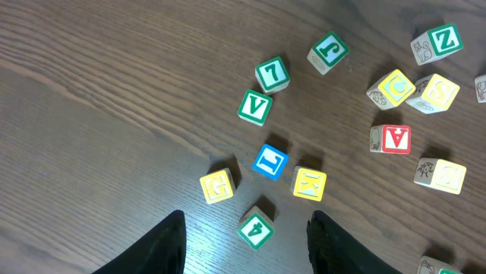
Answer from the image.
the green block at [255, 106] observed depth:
0.266 meters.
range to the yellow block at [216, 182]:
0.265 meters.
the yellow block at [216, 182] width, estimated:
0.033 meters.
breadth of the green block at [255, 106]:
0.029 meters.
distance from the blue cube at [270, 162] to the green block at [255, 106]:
0.062 meters.
